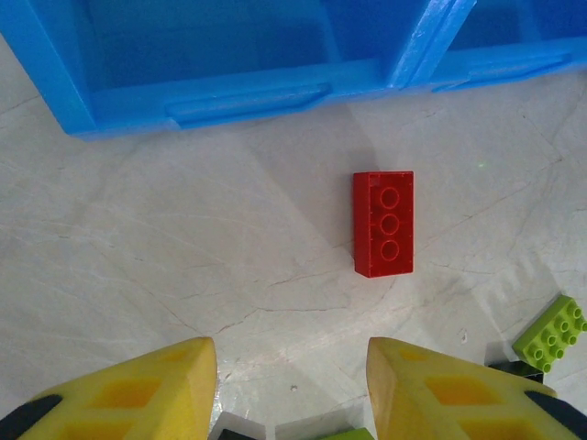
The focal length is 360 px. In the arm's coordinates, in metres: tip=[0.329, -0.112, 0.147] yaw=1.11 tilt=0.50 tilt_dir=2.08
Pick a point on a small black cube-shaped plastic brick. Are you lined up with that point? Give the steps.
Small black cube-shaped plastic brick: pixel (520, 368)
Spot straight below the gripper: (226, 270)
Gap right in the image ≈ 0.220 m
Gap up in the image ≈ -0.088 m
Image right, in the arm's axes = (cos(yaw), sin(yaw)) = (cos(1.11), sin(1.11)) = (0.445, 0.896)
Image up, in the arm's axes = (-sin(yaw), cos(yaw)) = (-0.896, 0.445)
Move = gap right · image right + gap up · image up = 0.220 · (0.445, 0.896) + (-0.088) · (-0.896, 0.445) = (0.177, 0.158) m
Target = tip + move = (0.329, -0.112) + (0.177, 0.158) = (0.506, 0.046) m
Length of the move = √(0.177² + 0.158²) = 0.237 m
Lined up (within 0.02 m)? 0.237 ≥ 0.02, so no
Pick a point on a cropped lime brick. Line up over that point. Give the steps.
Cropped lime brick: pixel (543, 344)
Spot straight below the gripper: (226, 270)
Gap right in the image ≈ 0.249 m
Gap up in the image ≈ -0.074 m
Image right, in the arm's axes = (cos(yaw), sin(yaw)) = (cos(1.11), sin(1.11)) = (0.445, 0.896)
Image up, in the arm's axes = (-sin(yaw), cos(yaw)) = (-0.896, 0.445)
Move = gap right · image right + gap up · image up = 0.249 · (0.445, 0.896) + (-0.074) · (-0.896, 0.445) = (0.177, 0.190) m
Target = tip + move = (0.329, -0.112) + (0.177, 0.190) = (0.506, 0.078) m
Length of the move = √(0.177² + 0.190²) = 0.260 m
Lined up before the move (within 0.02 m)? 0.260 ≥ 0.02, so no
